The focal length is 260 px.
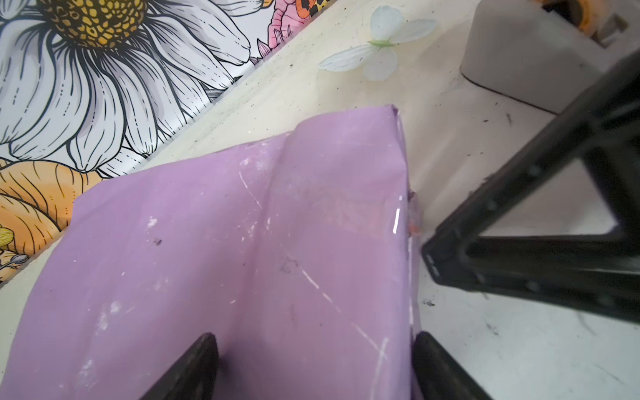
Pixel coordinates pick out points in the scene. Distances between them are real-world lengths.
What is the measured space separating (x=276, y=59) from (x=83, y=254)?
0.883 ft

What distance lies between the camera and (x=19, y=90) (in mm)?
240

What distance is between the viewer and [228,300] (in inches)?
4.01

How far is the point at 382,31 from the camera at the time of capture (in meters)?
0.28

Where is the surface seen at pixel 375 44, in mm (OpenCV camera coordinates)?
(58, -151, 271)

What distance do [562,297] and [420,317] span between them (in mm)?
80

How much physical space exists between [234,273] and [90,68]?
29.4 centimetres

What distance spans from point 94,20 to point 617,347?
43.1 cm

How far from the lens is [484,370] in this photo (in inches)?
5.02

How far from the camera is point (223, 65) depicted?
0.34m

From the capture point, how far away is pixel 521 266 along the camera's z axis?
8.5 centimetres

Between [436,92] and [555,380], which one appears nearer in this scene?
[555,380]

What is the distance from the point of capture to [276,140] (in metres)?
0.13

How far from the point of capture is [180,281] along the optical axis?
11.2cm

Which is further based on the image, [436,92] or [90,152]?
[90,152]

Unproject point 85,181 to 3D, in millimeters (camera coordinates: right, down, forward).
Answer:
(-288, -20, 314)

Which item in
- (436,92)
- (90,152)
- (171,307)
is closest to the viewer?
(171,307)

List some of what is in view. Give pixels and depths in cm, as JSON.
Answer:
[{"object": "grey-white plastic tape dispenser", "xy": [516, 55], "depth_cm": 17.2}]
